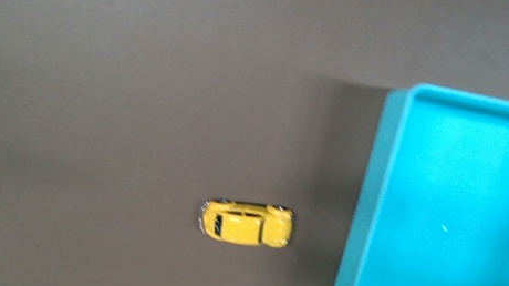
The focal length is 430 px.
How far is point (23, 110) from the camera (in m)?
0.494
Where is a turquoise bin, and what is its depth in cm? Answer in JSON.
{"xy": [474, 259], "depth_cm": 53.2}
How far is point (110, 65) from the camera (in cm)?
47.9
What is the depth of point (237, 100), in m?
0.487
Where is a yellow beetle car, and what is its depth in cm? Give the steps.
Position in the image: (238, 223)
Endpoints: (199, 217), (293, 228)
Apparent size = √((293 - 199)² + (228 - 217)²) = 95 px
Real size ≈ 11.2 cm
Depth = focal length × real size / apparent size = 430 × 11.2 / 95 = 50.7 cm
